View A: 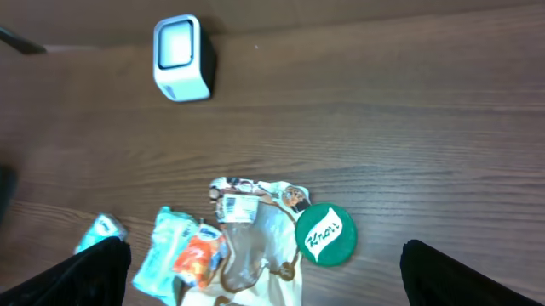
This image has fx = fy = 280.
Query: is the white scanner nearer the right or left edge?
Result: Left.
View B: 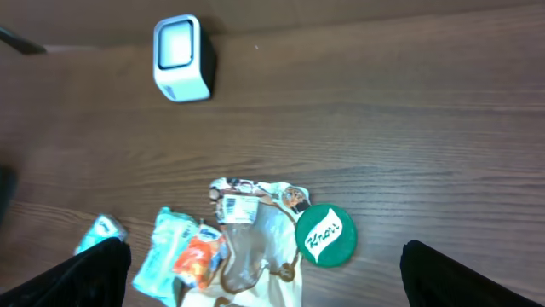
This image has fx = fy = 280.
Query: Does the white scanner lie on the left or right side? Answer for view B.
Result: Left.
